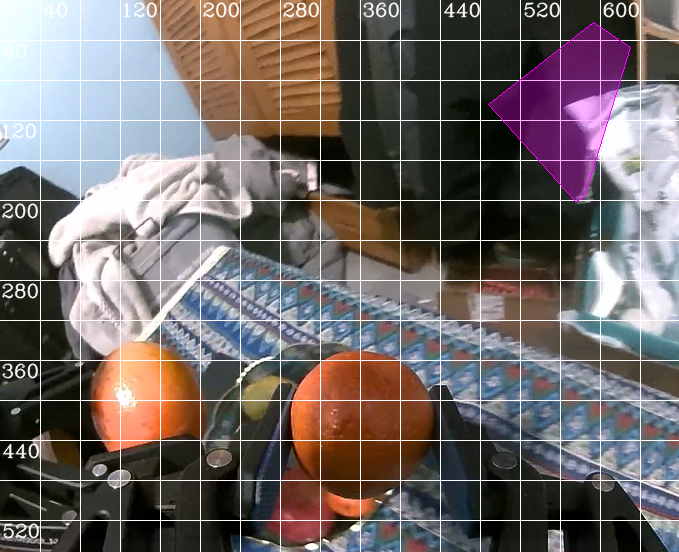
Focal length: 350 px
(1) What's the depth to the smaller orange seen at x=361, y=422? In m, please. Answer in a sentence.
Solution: The image puts the smaller orange seen at x=361, y=422 at a depth of 0.09 meters.
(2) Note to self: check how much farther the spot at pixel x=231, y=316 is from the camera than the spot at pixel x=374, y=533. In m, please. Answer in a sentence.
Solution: The depth of the spot at pixel x=231, y=316 minus the depth of the spot at pixel x=374, y=533 comes out to 0.29 meters.
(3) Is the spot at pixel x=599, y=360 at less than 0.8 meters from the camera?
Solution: yes
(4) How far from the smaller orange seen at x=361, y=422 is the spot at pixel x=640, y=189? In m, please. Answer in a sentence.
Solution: The actual distance between the spot at pixel x=640, y=189 and the smaller orange seen at x=361, y=422 is close to 0.46 meters.
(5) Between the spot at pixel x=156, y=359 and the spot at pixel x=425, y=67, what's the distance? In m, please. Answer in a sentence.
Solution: The actual distance between the spot at pixel x=156, y=359 and the spot at pixel x=425, y=67 is close to 0.46 meters.
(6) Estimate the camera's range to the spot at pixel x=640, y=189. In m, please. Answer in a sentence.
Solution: In camera coordinates, the spot at pixel x=640, y=189 has a depth of 0.30 meters.
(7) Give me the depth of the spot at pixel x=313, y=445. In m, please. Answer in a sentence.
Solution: Relative to the camera, the spot at pixel x=313, y=445 sits at a depth of 0.09 meters.
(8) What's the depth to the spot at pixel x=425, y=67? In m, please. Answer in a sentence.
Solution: The estimated depth of the spot at pixel x=425, y=67 from the camera is 0.40 meters.
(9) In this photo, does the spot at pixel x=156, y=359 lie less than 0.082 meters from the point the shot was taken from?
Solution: no
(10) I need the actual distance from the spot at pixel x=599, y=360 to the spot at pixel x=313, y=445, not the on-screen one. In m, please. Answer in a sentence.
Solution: The direct distance between the spot at pixel x=599, y=360 and the spot at pixel x=313, y=445 works out to 0.49 meters.
